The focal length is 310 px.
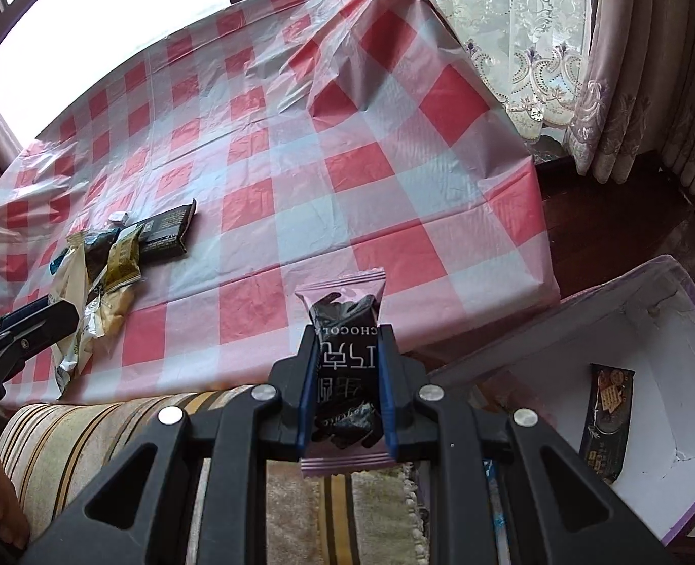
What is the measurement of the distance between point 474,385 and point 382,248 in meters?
0.160

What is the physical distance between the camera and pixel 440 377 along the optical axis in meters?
0.209

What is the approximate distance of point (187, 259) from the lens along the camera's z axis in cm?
26.4

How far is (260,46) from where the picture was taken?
396 millimetres

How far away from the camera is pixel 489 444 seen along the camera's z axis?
0.066m

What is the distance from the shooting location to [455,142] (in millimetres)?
238

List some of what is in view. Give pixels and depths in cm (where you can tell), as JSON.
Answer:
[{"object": "pink chocolate packet", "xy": [344, 344], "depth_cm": 11.2}, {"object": "striped cushion", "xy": [100, 444]}, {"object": "white box", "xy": [658, 344]}]

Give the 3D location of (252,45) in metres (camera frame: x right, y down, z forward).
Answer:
(-0.165, -0.397, 0.399)

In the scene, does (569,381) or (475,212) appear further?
(569,381)

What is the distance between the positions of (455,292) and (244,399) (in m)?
0.154

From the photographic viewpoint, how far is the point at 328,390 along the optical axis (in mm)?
106

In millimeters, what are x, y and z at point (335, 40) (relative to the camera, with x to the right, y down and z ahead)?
(-14, -281, 284)

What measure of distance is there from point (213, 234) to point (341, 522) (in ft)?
0.839

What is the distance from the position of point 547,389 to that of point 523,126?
946mm

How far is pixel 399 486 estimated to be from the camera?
5.16 inches

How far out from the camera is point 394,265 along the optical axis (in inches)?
8.48

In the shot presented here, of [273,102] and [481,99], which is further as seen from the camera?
[273,102]

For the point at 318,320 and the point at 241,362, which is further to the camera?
the point at 241,362
